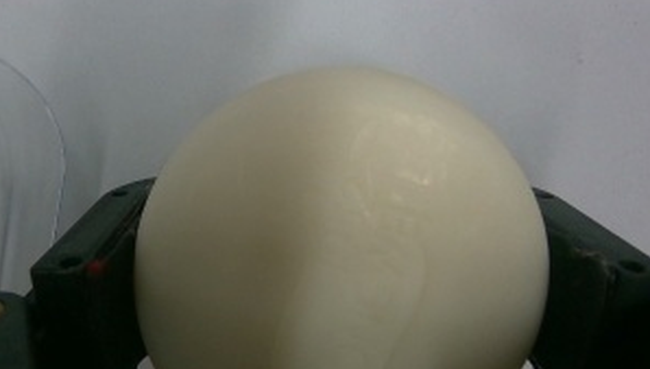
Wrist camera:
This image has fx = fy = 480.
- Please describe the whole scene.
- A large, smooth, cream-coloured object fills the centre of the view, with a black gripper jaw on either side of it. Behind it is a plain pale grey surface, and a thin, curved, clear edge shows at the left.
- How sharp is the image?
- The image is somewhat soft and lacks fine detail.
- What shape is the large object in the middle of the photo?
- Round, like a ball
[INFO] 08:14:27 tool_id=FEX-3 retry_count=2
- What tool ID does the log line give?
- The log line gives the tool ID as FEX-3.
- Can you measure point 238,177 to the cream-white ball at 339,263?
- 18mm.
